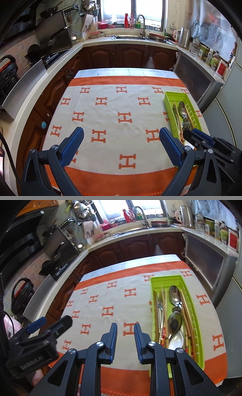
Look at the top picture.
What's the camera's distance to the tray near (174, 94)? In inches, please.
Close to 13.9 in.
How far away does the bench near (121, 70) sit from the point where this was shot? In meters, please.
It's about 0.547 m away.
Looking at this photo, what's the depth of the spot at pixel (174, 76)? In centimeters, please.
52.7 cm, roughly.
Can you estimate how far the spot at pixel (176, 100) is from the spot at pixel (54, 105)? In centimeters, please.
That's roughly 67.3 cm.
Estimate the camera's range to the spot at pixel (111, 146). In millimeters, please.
About 256 mm from the camera.
